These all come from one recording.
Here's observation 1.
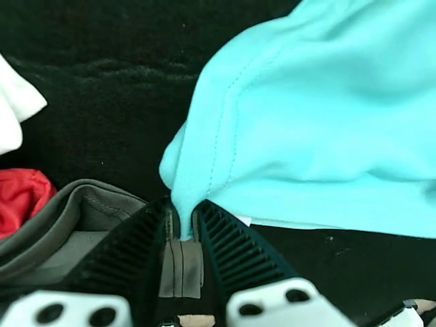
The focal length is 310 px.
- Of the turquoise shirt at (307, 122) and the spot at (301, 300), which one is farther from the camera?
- The turquoise shirt at (307, 122)
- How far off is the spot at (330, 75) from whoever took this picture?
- 0.134 m
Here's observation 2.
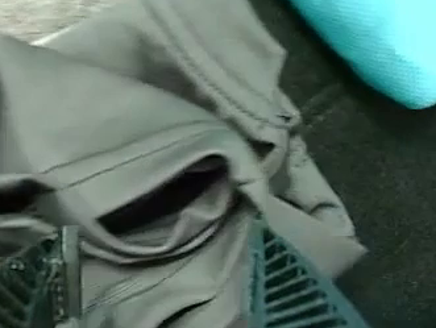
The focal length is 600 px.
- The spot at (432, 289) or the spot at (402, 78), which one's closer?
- The spot at (402, 78)
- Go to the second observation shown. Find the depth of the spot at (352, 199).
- 0.219 m
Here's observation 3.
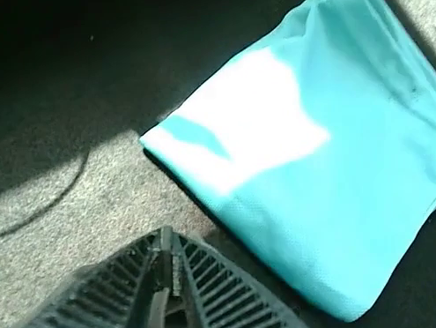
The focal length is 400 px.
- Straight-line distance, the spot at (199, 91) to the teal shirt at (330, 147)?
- 0.073 m
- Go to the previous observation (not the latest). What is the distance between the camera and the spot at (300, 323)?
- 0.101 m
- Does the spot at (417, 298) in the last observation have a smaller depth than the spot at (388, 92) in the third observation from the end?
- Nope
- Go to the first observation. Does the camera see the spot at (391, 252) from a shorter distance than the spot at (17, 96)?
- Nope
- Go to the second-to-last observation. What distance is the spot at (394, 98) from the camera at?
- 0.204 m
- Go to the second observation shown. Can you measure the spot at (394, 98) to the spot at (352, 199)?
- 0.038 m
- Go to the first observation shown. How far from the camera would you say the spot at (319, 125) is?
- 0.143 m
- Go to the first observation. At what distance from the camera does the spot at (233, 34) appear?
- 0.133 m
